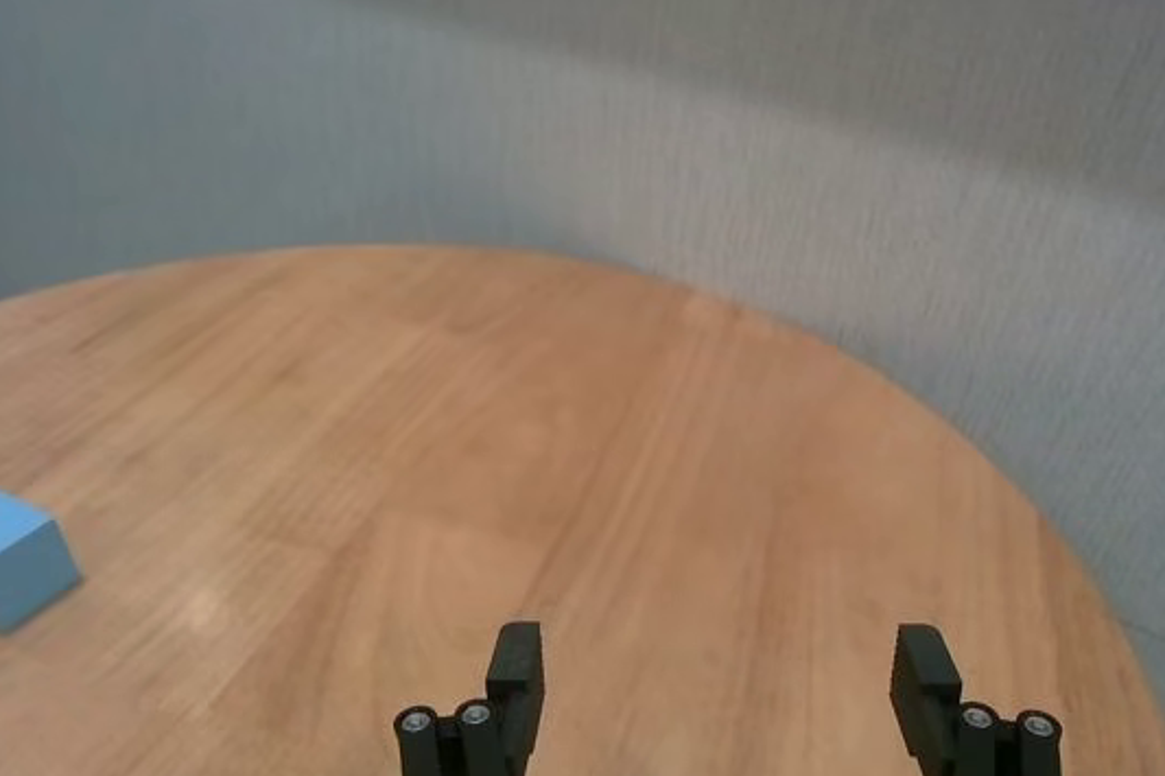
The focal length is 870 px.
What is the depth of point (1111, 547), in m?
0.473
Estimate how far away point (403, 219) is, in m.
0.623
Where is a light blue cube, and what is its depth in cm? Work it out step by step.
Location: (12, 558)
Edges: (21, 499), (21, 624)
Size in the image = 624 - 499 = 125 px
Actual size: about 4.2 cm
Depth = focal length * actual size / size in the image = 870 * 4.2 / 125 = 29.2 cm
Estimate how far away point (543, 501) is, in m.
0.362
